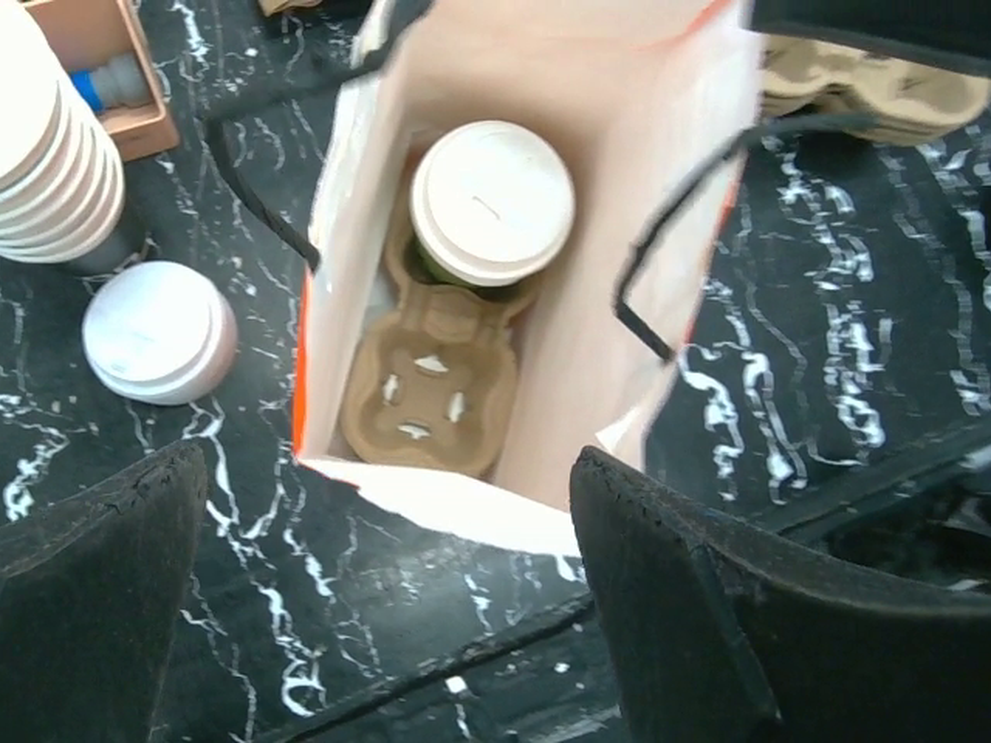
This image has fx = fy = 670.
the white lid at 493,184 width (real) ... 0.088 meters
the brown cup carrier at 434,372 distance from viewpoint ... 0.447 meters
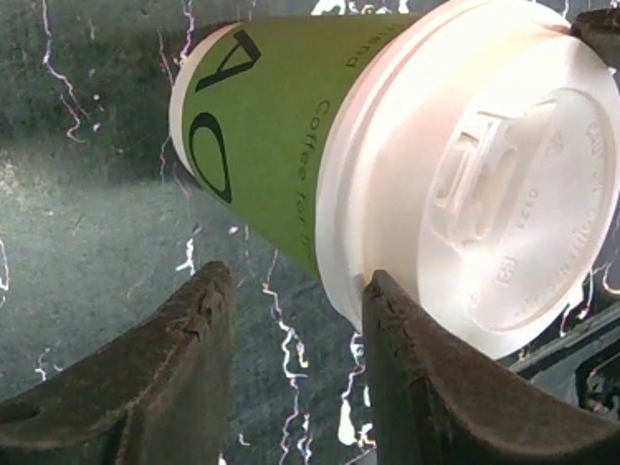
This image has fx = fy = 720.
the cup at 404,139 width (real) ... 0.066 meters
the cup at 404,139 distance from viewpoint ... 0.140 meters
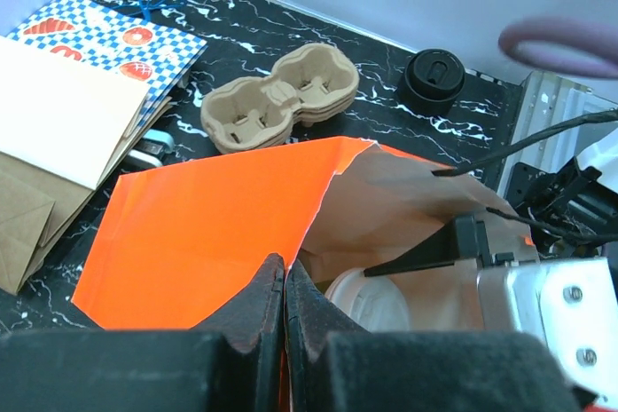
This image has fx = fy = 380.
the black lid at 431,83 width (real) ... 0.082 meters
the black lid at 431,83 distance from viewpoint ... 0.531 meters
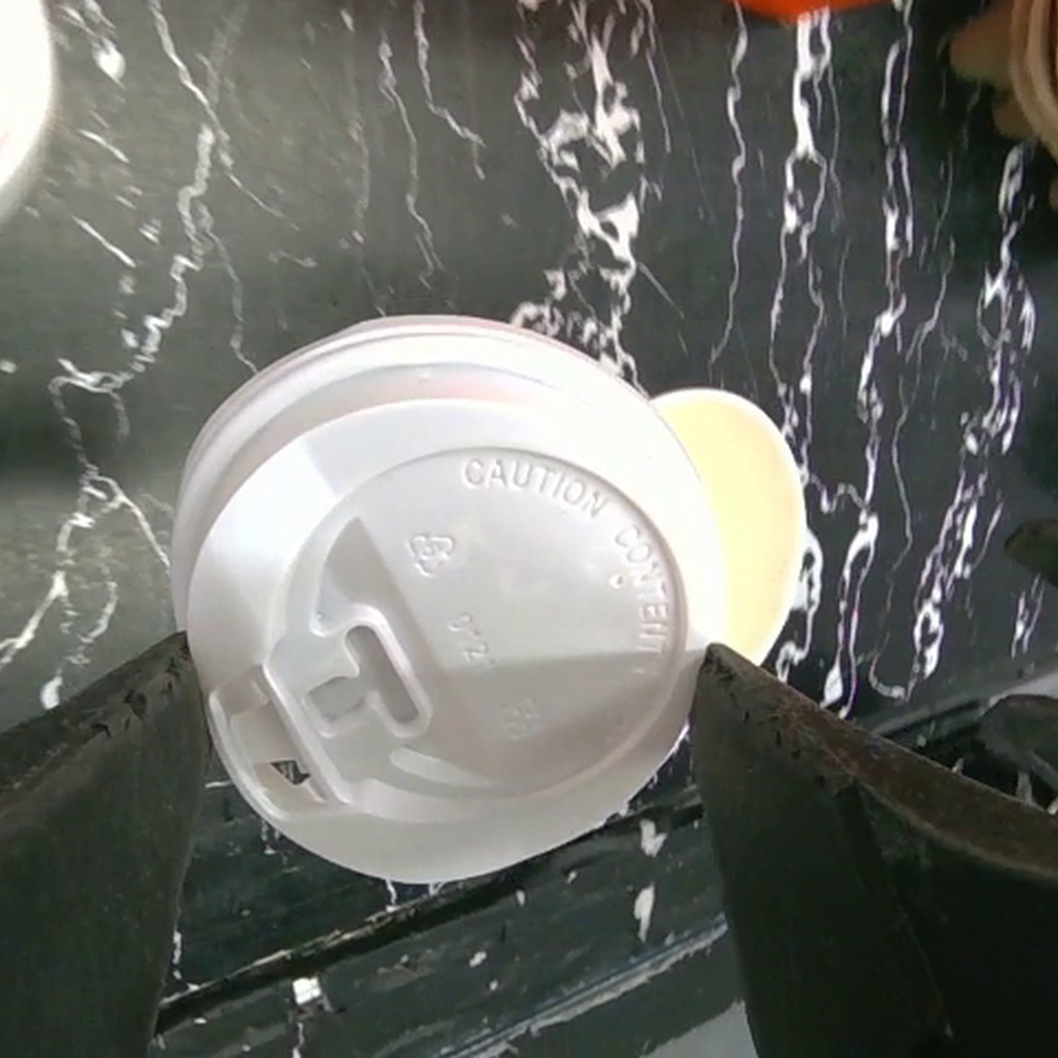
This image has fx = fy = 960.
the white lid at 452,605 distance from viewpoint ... 0.136 meters
